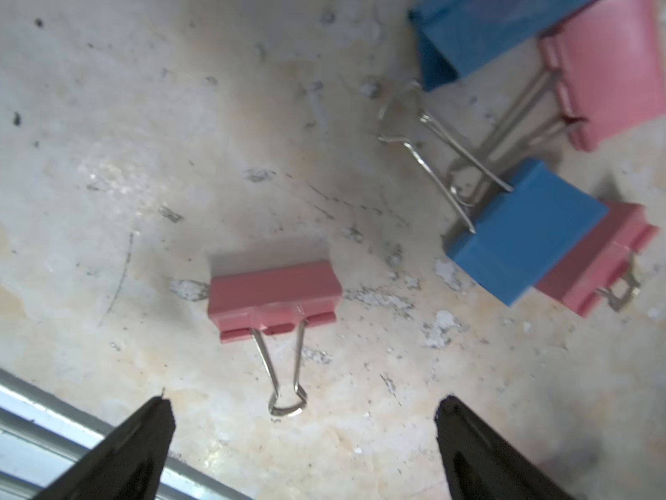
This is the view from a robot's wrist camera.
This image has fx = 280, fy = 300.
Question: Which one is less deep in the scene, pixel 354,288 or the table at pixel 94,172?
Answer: the table at pixel 94,172

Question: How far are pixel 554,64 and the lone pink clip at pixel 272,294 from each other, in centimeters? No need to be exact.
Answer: 14 cm

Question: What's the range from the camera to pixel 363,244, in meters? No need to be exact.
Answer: 0.12 m

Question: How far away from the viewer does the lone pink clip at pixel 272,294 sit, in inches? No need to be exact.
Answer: 4 in

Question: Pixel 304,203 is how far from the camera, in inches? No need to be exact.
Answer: 4 in

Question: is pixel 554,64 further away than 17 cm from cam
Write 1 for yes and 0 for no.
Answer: 0

